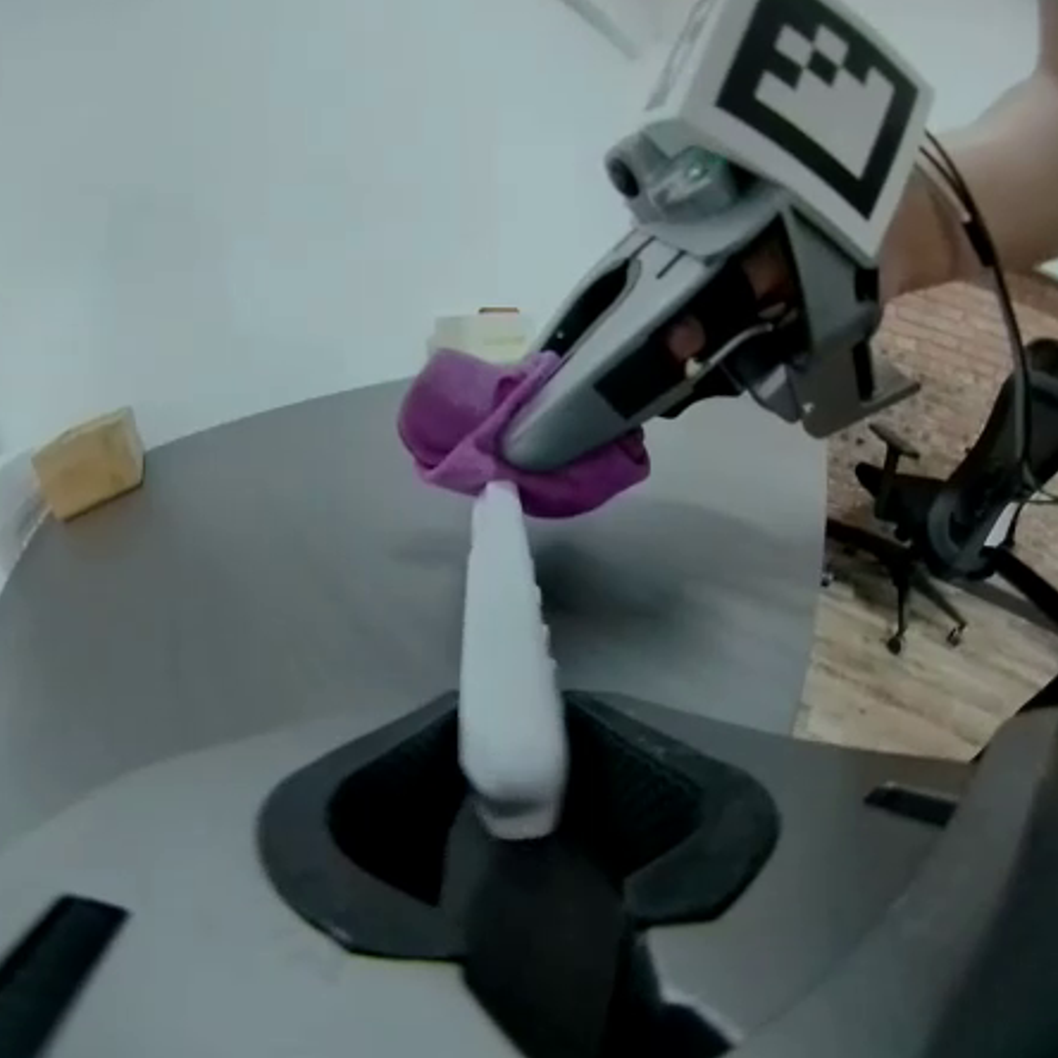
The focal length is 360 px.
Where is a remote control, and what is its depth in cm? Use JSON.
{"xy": [508, 656], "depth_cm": 9.1}
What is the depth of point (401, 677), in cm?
12.5
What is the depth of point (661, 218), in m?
0.101
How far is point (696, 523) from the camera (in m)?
0.210
